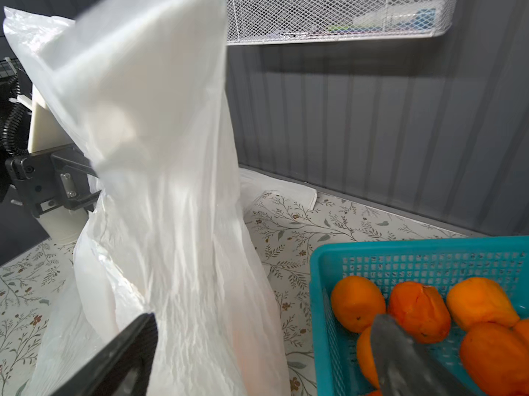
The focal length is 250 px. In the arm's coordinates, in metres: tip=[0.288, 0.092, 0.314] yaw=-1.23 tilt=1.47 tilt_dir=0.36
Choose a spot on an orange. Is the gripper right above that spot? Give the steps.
Orange: pixel (356, 296)
Spot straight below the gripper: below the image
Gap right in the image ≈ 0.101 m
Gap up in the image ≈ 0.165 m
Image right, in the arm's axes = (cos(yaw), sin(yaw)) = (cos(-1.23), sin(-1.23)) = (0.334, -0.942)
Image up, in the arm's axes = (-sin(yaw), cos(yaw)) = (0.942, 0.334)
Move = gap right × image right + gap up × image up = 0.101 × (0.334, -0.942) + 0.165 × (0.942, 0.334) = (0.189, -0.040) m
Target = tip + move = (0.288, 0.092) + (0.189, -0.040) = (0.477, 0.052) m
Length of the move = √(0.189² + (-0.040)²) = 0.193 m
Lined up (within 0.02 m)? 0.193 ≥ 0.02, so no
